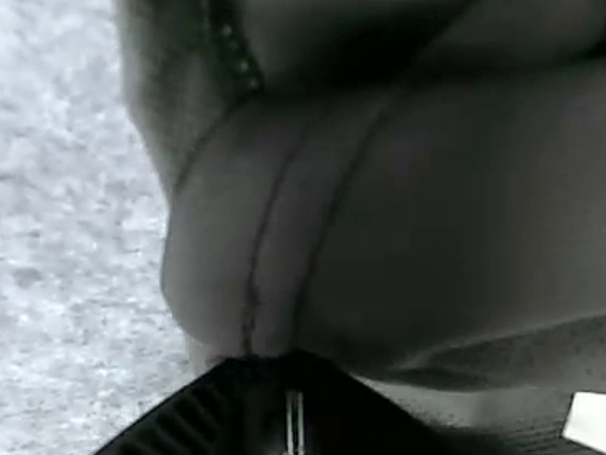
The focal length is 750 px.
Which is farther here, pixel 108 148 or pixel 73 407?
pixel 73 407

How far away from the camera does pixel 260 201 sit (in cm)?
11.0

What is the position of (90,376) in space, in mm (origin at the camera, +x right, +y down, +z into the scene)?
(-39, 28, 139)

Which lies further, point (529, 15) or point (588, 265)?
point (588, 265)

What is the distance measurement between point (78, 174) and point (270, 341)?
41 mm

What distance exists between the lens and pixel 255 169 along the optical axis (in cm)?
10.7

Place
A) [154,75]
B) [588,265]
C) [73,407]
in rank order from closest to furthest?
[154,75]
[588,265]
[73,407]

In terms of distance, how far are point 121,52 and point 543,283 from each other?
2.92 inches

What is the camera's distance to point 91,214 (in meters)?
0.115

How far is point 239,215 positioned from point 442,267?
0.034 meters

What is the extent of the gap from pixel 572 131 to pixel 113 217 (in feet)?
0.228

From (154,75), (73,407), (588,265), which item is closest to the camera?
(154,75)

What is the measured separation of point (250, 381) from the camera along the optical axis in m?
0.118

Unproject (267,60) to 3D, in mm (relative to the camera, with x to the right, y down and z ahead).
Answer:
(-5, -22, 100)

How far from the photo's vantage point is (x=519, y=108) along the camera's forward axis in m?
0.106

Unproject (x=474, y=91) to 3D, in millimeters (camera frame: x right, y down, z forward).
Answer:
(24, -19, 105)

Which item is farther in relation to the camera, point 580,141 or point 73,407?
point 73,407

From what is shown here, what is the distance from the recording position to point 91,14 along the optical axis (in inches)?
3.74

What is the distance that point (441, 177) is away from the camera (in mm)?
111

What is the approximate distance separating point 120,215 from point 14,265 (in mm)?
20

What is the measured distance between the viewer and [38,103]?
0.102 meters

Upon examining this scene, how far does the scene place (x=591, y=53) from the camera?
0.340 feet

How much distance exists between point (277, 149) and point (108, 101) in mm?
24
